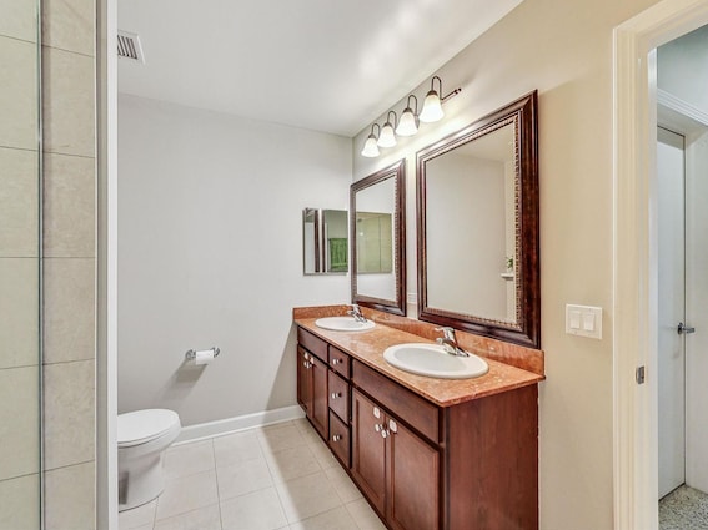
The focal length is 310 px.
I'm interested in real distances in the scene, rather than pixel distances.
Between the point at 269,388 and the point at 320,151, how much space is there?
6.92ft

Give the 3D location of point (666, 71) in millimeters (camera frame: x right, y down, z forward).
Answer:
(1479, -921, 1571)

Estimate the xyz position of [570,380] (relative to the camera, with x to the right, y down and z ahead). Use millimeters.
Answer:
(855, 462, 1293)

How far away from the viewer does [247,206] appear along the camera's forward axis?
2.50m

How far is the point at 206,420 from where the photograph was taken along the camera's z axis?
2359mm

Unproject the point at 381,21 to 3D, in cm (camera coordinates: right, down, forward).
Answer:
(13, -120, 155)

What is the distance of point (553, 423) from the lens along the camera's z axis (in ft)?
4.41

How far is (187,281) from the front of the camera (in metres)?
2.30

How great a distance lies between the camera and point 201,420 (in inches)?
92.3

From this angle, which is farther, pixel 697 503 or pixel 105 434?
pixel 697 503

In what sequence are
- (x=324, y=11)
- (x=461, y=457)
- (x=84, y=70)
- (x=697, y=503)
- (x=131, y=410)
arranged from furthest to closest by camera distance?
(x=131, y=410) > (x=697, y=503) > (x=324, y=11) > (x=461, y=457) > (x=84, y=70)

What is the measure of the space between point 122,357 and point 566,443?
2586 mm

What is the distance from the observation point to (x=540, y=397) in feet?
4.58

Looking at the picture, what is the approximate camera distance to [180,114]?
2272 millimetres

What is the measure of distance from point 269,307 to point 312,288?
1.37ft

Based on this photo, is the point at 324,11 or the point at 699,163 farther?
the point at 699,163

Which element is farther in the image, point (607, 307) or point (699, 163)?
point (699, 163)

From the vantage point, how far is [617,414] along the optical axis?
1146mm

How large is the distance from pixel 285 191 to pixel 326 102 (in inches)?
30.2

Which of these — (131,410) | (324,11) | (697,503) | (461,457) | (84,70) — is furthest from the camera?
(131,410)

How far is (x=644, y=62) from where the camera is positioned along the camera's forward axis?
3.75 feet

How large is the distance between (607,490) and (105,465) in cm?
163

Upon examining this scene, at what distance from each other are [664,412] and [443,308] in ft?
4.00
